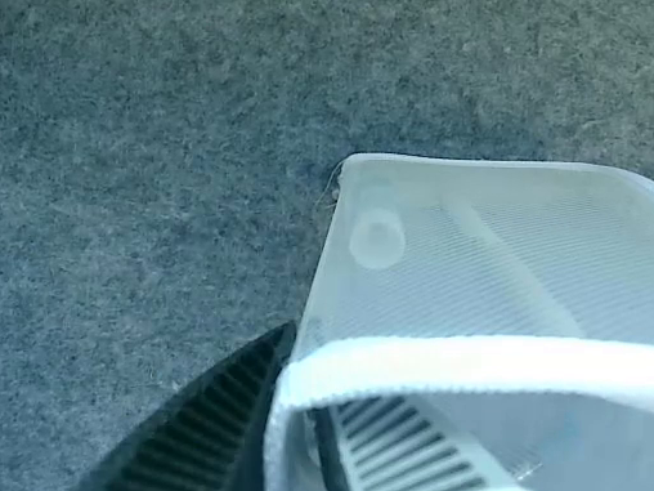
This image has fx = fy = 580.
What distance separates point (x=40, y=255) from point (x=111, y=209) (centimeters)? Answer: 3.7 centimeters
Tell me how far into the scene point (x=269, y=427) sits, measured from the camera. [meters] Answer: 0.101 meters
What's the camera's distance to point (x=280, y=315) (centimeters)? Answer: 26.7 centimeters
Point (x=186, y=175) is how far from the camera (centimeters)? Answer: 26.6 centimeters
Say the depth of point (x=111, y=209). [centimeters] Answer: 26.3 centimeters
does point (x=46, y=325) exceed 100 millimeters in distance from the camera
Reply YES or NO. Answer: YES
